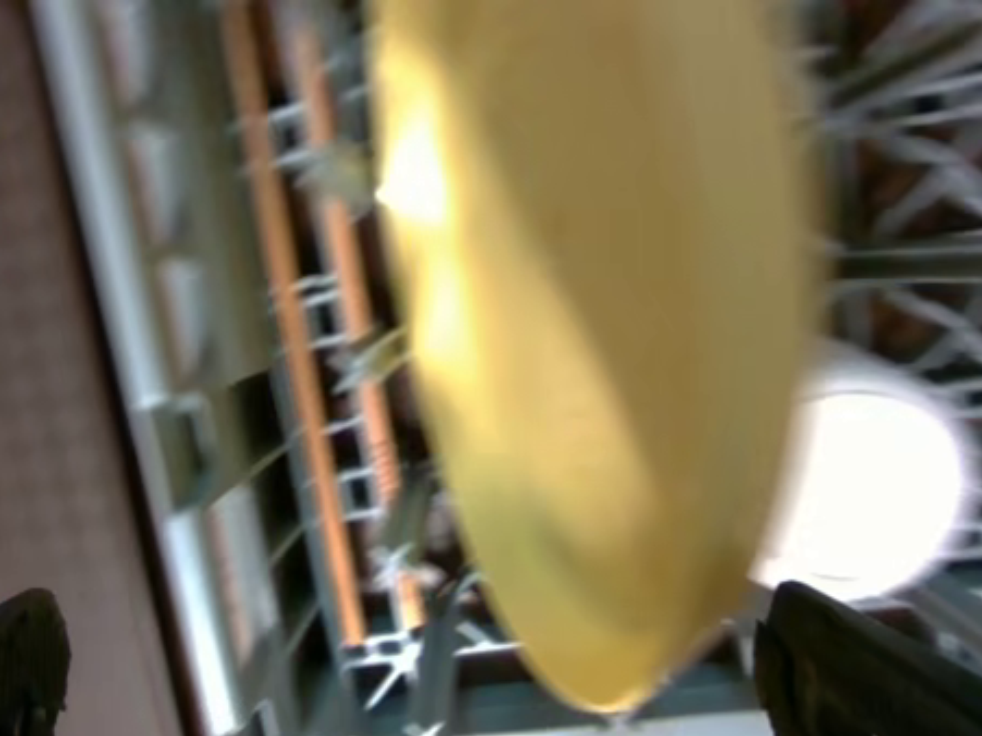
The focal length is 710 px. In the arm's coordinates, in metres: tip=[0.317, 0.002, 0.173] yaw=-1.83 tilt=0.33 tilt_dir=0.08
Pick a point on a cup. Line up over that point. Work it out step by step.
Cup: pixel (878, 491)
Where the gripper would land: (454, 426)
Offset right in the picture ≈ 0.100 m
Offset up in the picture ≈ 0.005 m (measured in the arm's xy plane; from this camera angle, the point appears below the landing spot)
Picture right, in the arm's axes = (cos(yaw), sin(yaw)) = (cos(-1.83), sin(-1.83)) = (-0.256, -0.967)
Picture up, in the arm's axes = (-sin(yaw), cos(yaw)) = (0.967, -0.256)
Move = offset right × picture right + offset up × picture up = 0.100 × (-0.256, -0.967) + 0.005 × (0.967, -0.256) = (-0.021, -0.098) m
Goal = tip + move = (0.317, 0.002) + (-0.021, -0.098) = (0.296, -0.096) m
Length of the move = √((-0.021)² + (-0.098)²) = 0.100 m
Lined up before the move (within 0.02 m)? 0.100 ≥ 0.02, so no
